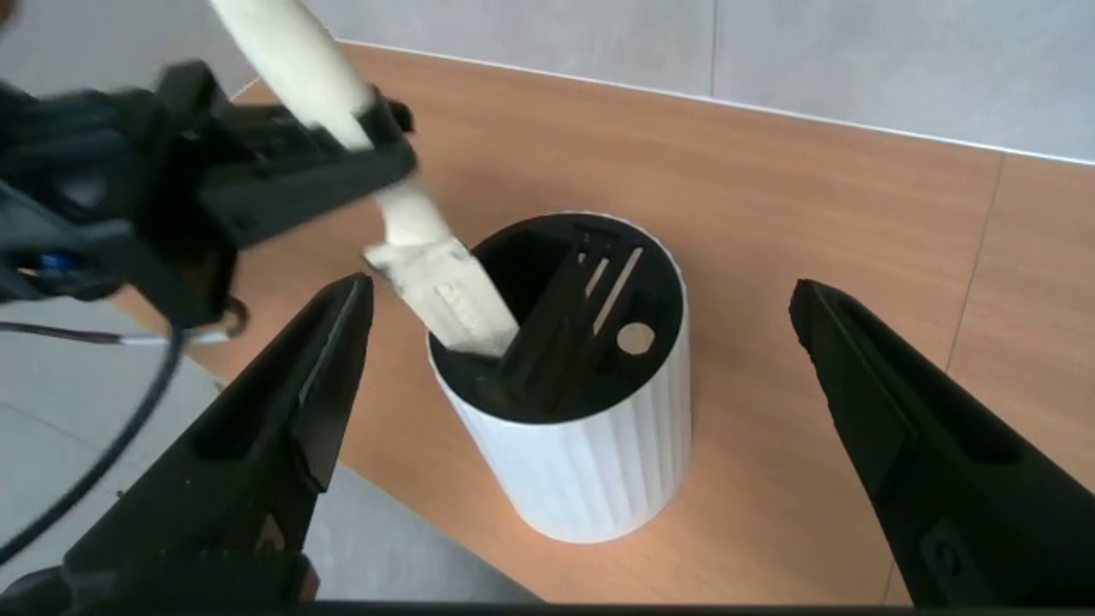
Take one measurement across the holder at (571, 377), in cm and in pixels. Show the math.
Real span ≈ 13.7 cm
Opposite edges: (439, 382), (689, 374)
Span in pixels = √((689 - 439)² + (382 - 374)²) = 250 px
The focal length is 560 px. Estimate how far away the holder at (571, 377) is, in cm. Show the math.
Distance = focal length · real span / span in pixels = 560 · 13.7 / 250 = 30.7 cm
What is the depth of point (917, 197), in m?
0.56
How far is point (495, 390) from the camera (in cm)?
28.8
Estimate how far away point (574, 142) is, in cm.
73.4
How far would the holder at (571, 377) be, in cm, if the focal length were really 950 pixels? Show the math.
Distance = focal length · real span / span in pixels = 950 · 13.7 / 250 = 52.1 cm
